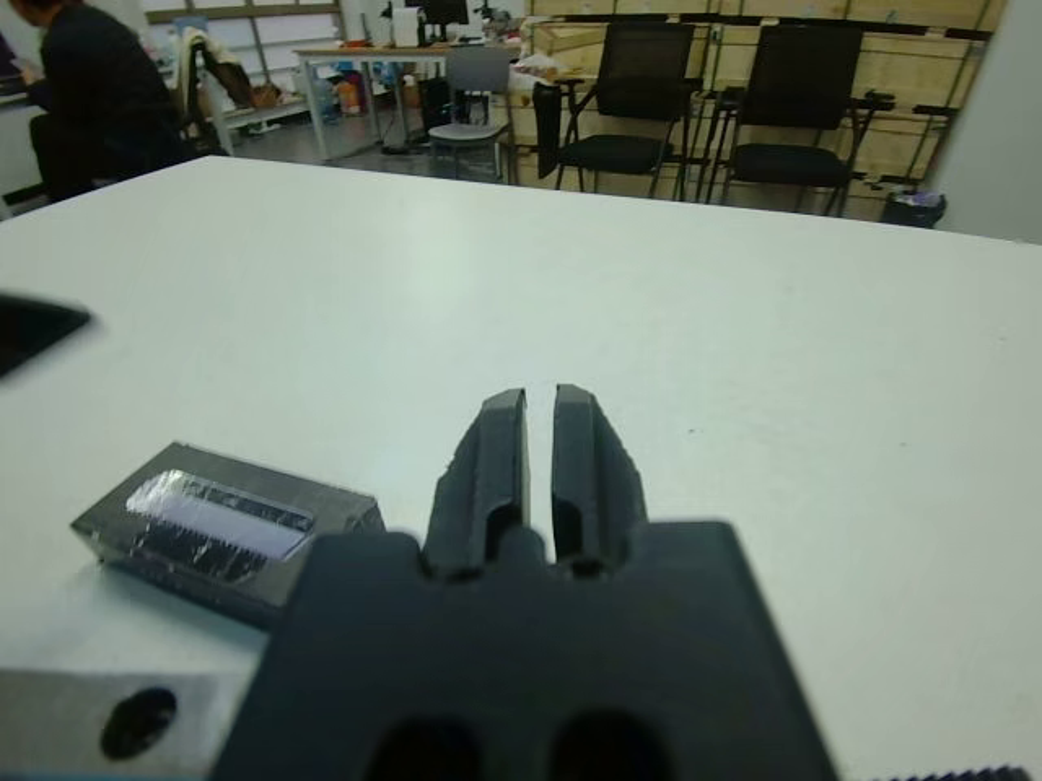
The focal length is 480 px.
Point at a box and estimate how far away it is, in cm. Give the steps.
Position in the image: (218, 529)
Opposite edges: (205, 605), (245, 462)
Span in the image = √((245 - 205)² + (605 - 462)²) = 148 px
Physical span ≈ 6.4 cm
Depth = focal length × physical span / span in the image = 480 × 6.4 / 148 = 20.8 cm
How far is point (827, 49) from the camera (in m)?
2.156
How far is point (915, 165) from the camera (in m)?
2.478
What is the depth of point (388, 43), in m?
3.613
